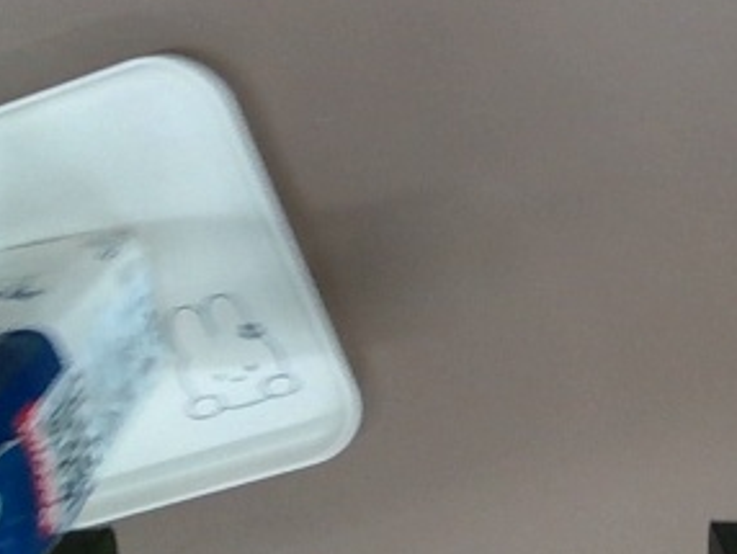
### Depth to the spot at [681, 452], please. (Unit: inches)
19.9 in, roughly.

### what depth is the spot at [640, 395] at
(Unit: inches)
Its depth is about 19.4 in.

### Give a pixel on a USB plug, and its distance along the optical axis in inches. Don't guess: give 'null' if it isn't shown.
null

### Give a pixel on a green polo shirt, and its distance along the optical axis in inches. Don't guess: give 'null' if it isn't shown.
null

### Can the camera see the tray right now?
yep

